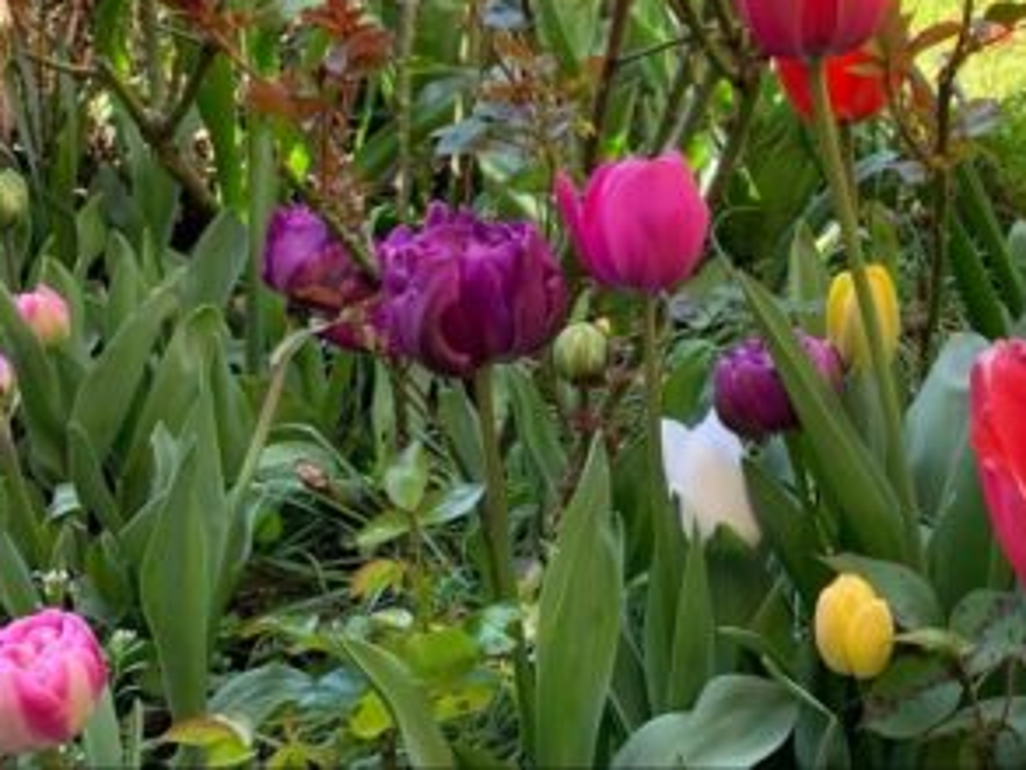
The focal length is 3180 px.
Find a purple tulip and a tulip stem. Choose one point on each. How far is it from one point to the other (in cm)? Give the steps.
Purple tulip: at (467, 292), depth ≈ 122.4 cm
Tulip stem: at (863, 295), depth ≈ 119.1 cm
Gap across the image ≈ 15.2 cm
Depth gap = 122.4 - 119.1 = 3.3 cm
Total distance = sqrt(gap across the image^2 + depth gap^2) = sqrt(15.2^2 + 3.3^2) = 15.6 cm
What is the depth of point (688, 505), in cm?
130.6
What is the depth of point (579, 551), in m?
1.183
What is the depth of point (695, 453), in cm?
130.5
